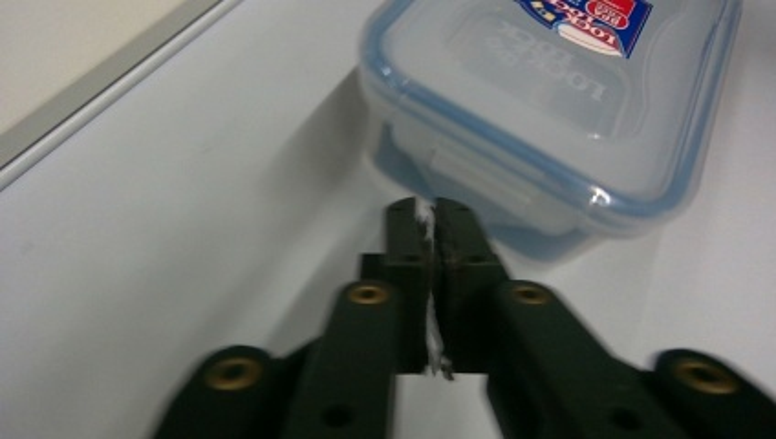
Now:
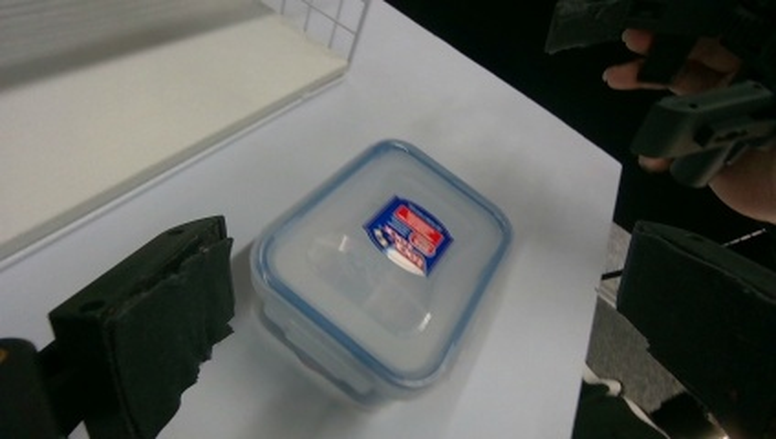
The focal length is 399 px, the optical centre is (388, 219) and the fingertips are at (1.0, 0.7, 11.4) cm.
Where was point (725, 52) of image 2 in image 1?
out of view
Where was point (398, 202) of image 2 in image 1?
out of view
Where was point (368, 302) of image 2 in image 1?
[548, 100]
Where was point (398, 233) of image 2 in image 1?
[567, 3]
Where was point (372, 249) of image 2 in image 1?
[535, 27]
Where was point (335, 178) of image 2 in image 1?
out of view
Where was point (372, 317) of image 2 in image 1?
[559, 121]
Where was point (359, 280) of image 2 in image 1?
[527, 70]
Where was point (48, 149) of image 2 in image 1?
out of view
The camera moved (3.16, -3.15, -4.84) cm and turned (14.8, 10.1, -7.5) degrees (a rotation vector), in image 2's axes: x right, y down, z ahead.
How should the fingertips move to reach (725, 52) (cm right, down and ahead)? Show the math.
In image 1: out of view, so can't triangulate
Depth ~ 20.1 cm
Right of the camera ~ 17.2 cm
Down from the camera ~ -8.6 cm
Offset = (right, down, depth) - fingertips = (17.2, -8.6, 20.1) - (1.0, 0.7, 11.4) = (16.2, -9.3, 8.7) cm
Is that point where the fingertips would close? no
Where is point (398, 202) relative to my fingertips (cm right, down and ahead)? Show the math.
In image 1: out of view, so can't triangulate
Depth ~ 19.7 cm
Right of the camera = (x - centre x) * depth / focal length = (398 - 388) * 19.7 / 399 = 0.5 cm
Down from the camera = (y - centre y) * depth / focal length = (202 - 219) * 19.7 / 399 = -0.8 cm
Offset = (right, down, depth) - fingertips = (0.5, -0.8, 19.7) - (1.0, 0.7, 11.4) = (-0.5, -1.5, 8.3) cm
Is that point where the fingertips would close? no
